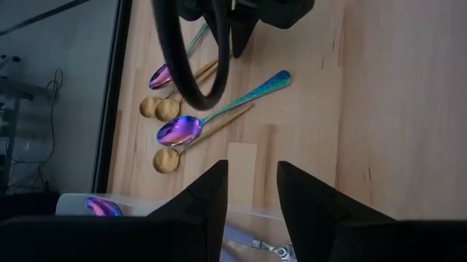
Input: If the photo is rotated 180 degrees, on which side of the teal handle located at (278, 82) does the gold spoon located at (166, 160) appear, right or left?
1: right
2: left
Output: 1
Input: In the camera's view, should the gripper head left or right to get from the teal handle to the iridescent purple spoon located at (179, 132)?
1: right
2: left
Output: 2
